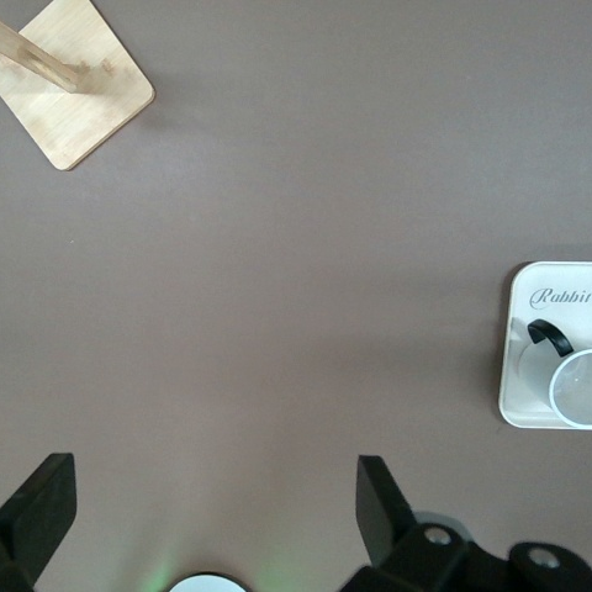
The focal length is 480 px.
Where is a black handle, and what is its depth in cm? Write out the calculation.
Pixel: (542, 329)
Opposite edges: (528, 325), (572, 349)
Size in pixels = √((572 - 528)² + (349 - 325)²) = 50 px
Real size ≈ 5.6 cm
Distance = focal length × real size / size in pixels = 480 × 5.6 / 50 = 53.8 cm
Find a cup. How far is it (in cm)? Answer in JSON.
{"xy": [585, 382], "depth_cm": 61.7}
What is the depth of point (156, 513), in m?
0.698
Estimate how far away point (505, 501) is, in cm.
65.9
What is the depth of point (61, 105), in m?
0.591
